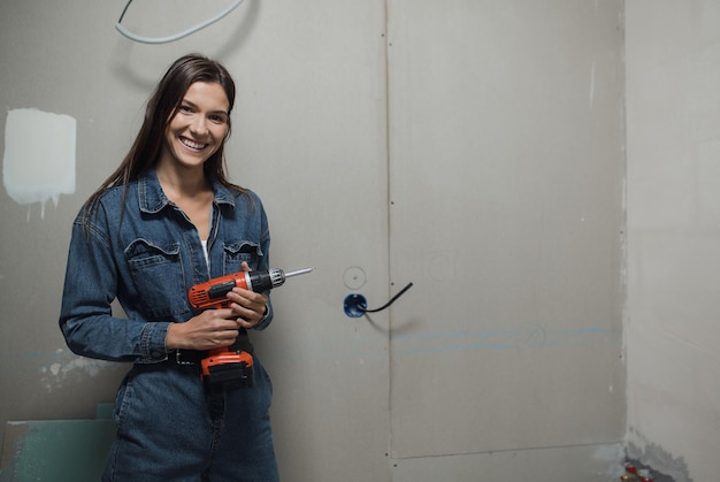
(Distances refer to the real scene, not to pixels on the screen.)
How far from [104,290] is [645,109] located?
171cm

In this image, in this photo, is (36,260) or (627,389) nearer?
(36,260)

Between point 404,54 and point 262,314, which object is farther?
point 404,54

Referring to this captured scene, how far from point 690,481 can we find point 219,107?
1748mm

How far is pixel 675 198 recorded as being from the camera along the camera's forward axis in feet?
5.00

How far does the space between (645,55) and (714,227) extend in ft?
2.05

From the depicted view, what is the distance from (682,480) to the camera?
1.53 metres

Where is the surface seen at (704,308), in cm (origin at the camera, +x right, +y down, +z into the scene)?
(101, 20, 143)

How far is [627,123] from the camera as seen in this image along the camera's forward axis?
1.72m

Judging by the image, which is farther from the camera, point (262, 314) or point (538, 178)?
point (538, 178)

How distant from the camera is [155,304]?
3.63 feet

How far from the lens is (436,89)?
5.33 ft

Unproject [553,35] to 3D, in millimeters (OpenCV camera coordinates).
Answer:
(667, -709, 1684)

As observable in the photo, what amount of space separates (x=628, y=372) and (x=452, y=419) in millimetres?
662

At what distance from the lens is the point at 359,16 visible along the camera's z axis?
5.21ft

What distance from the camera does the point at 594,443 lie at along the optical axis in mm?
1733

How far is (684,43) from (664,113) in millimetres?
208

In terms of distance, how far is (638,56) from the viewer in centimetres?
166

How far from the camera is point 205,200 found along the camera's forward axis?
4.03 feet

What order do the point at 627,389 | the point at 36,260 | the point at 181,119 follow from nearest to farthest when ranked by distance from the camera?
1. the point at 181,119
2. the point at 36,260
3. the point at 627,389

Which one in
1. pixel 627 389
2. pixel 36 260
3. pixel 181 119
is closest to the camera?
pixel 181 119

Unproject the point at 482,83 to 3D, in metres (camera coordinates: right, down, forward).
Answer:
(0.41, -0.53, 1.65)

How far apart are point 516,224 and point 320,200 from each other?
68 centimetres
